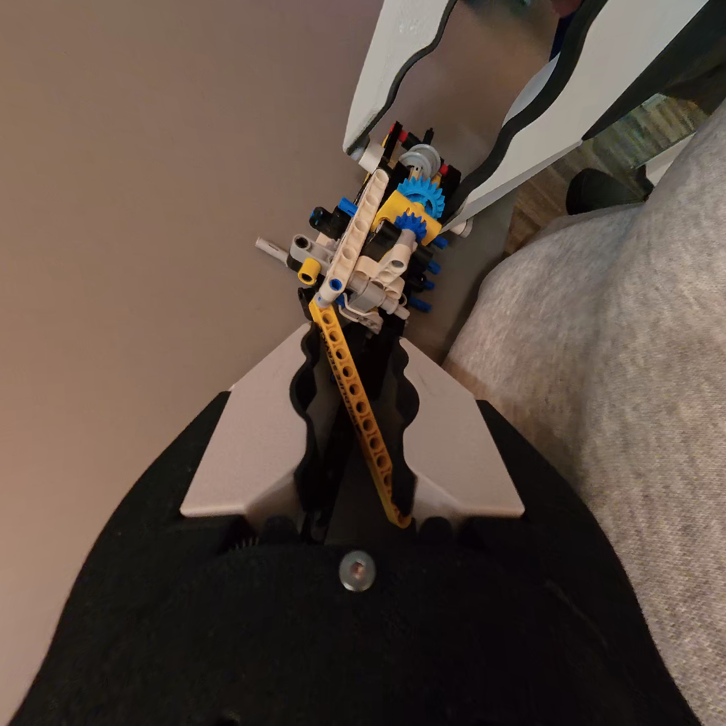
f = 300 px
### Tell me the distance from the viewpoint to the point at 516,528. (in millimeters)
It's roughly 60 mm from the lens.

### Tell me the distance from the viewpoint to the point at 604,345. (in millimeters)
It's roughly 116 mm from the lens.

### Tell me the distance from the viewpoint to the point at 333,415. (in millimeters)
It's roughly 149 mm from the lens.

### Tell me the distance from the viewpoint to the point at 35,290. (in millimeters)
It's roughly 109 mm from the lens.

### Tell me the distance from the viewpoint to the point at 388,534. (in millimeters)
It's roughly 149 mm from the lens.

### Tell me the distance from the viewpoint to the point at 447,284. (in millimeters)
It's roughly 202 mm from the lens.

